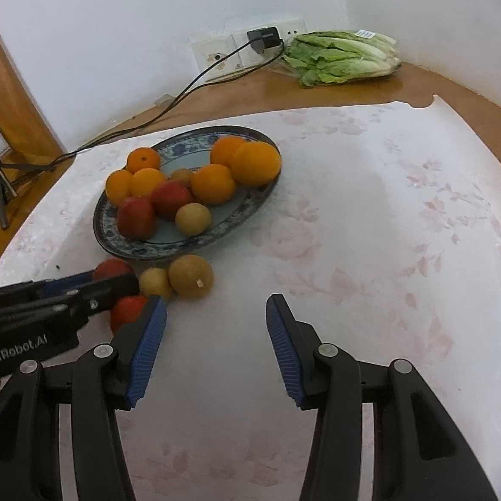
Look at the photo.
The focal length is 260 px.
Between the round brown fruit at (192,276) and the red fruit at (135,213), the one that comes first in depth is the round brown fruit.
A gripper closing on the round brown fruit at (192,276) needs an opening of about 2.7 centimeters.
